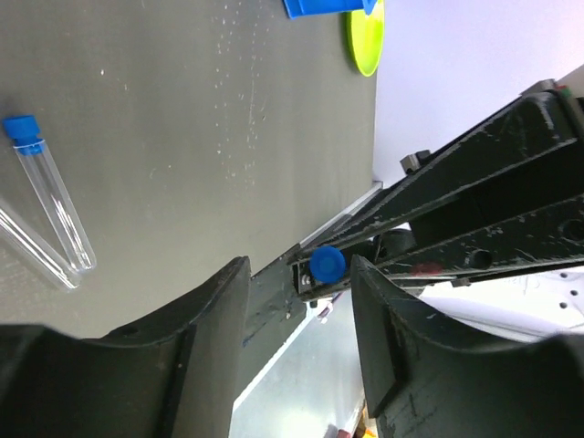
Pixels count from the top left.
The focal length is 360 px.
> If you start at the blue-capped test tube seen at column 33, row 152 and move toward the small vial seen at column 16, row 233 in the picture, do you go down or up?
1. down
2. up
1
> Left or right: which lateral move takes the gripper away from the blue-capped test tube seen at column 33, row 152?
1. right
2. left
1
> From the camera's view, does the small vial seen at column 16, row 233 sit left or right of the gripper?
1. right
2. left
2
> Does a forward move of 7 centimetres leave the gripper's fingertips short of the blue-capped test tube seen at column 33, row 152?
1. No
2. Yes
1
